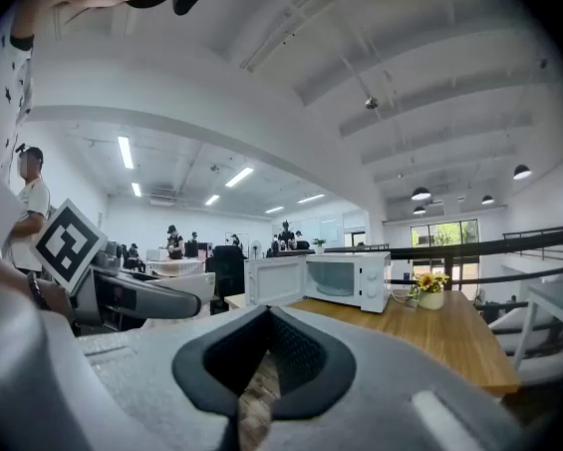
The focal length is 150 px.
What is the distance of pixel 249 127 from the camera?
1545 mm

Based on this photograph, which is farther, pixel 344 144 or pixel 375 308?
pixel 344 144

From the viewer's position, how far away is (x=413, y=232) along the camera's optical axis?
4.744 meters

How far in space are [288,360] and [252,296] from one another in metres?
0.609

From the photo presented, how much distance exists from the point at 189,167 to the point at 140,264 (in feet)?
10.869

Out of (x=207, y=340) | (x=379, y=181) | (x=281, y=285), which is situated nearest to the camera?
(x=207, y=340)

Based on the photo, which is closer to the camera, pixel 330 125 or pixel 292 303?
pixel 292 303

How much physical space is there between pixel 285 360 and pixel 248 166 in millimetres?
3555

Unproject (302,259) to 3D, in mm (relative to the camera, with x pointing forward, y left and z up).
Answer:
(840, -120, -195)

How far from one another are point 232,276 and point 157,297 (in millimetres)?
1632

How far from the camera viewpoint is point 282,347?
0.081 meters

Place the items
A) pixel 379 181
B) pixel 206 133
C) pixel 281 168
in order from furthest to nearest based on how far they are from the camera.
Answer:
pixel 379 181, pixel 281 168, pixel 206 133

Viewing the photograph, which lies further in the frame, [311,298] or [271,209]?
[271,209]

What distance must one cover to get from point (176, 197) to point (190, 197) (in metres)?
0.537

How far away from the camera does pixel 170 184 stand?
4.412m

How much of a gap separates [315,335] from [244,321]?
0.137 feet

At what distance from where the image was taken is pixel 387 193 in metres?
5.280

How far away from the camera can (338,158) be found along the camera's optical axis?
118.27 inches

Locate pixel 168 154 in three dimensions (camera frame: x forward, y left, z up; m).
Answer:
(2.995, 2.739, 1.807)

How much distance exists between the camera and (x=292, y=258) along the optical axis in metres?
0.795

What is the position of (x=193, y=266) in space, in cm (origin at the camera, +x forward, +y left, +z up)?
(290.0, 190.5, -88.9)

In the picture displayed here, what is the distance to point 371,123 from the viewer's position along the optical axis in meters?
2.728

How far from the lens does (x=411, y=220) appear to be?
4778mm
